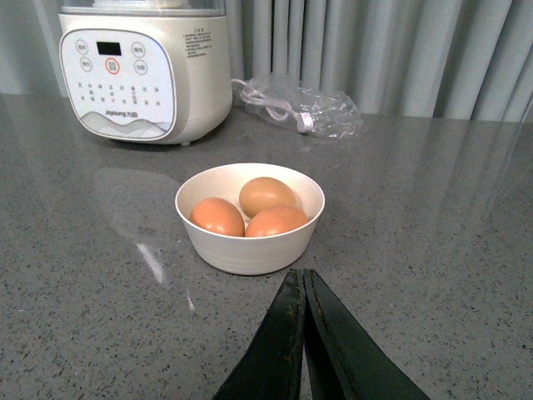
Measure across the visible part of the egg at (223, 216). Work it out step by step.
True span ≈ 4.2 cm
Edges: (194, 207), (244, 224)
Span in the image = √((244 − 194)² + (224 − 207)²) = 53 px
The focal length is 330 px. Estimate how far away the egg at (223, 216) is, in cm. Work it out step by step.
Depth = focal length × true span ÷ span in the image = 330 × 4.2 ÷ 53 = 26.2 cm
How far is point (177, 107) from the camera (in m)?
0.416
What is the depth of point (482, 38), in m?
0.577
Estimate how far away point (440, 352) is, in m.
0.203
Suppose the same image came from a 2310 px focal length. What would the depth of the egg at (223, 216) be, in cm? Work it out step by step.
Depth = focal length × true span ÷ span in the image = 2310 × 4.2 ÷ 53 = 183.1 cm
